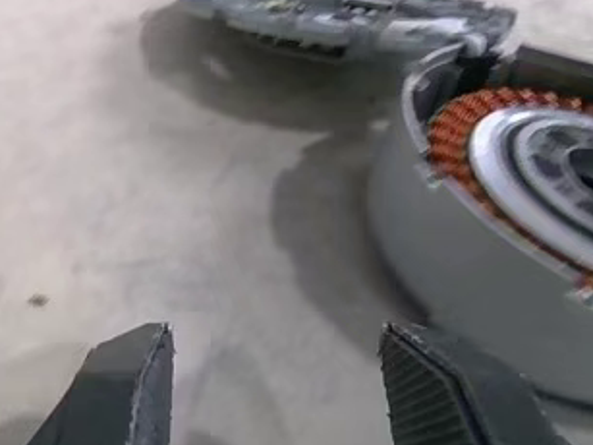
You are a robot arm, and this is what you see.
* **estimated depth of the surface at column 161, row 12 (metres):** 0.216
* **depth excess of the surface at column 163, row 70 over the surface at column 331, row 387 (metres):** 0.066
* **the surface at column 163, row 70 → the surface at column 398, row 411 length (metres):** 0.115
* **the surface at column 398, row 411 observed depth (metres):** 0.116
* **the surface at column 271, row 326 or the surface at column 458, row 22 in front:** surface at column 271, row 326
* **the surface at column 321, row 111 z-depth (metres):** 0.202
